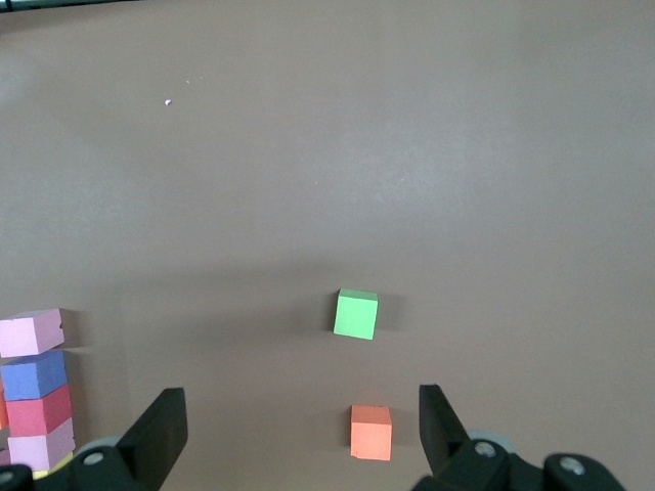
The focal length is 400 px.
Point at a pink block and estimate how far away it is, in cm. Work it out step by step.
Position in the image: (28, 332)
Opposite edges: (27, 312), (33, 354)
Apparent size = sqrt((33 - 27)**2 + (354 - 312)**2) = 42 px
True size ~ 6.6 cm
Depth = focal length * true size / apparent size = 400 * 6.6 / 42 = 62.9 cm
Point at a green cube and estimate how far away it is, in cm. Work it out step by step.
Position in the image: (355, 306)
Opposite edges: (353, 336), (359, 290)
Apparent size = sqrt((359 - 353)**2 + (336 - 290)**2) = 46 px
True size ~ 7.1 cm
Depth = focal length * true size / apparent size = 400 * 7.1 / 46 = 61.7 cm
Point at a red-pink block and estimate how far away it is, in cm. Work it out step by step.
Position in the image: (33, 416)
Opposite edges: (36, 399), (45, 432)
Apparent size = sqrt((45 - 36)**2 + (432 - 399)**2) = 34 px
True size ~ 5.7 cm
Depth = focal length * true size / apparent size = 400 * 5.7 / 34 = 67.1 cm
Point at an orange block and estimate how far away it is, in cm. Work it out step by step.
Position in the image: (369, 419)
Opposite edges: (351, 432), (391, 432)
Apparent size = 391 - 351 = 40 px
True size ~ 6.2 cm
Depth = focal length * true size / apparent size = 400 * 6.2 / 40 = 62.0 cm
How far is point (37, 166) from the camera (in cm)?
64.8
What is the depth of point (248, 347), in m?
0.665
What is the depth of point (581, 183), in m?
0.619
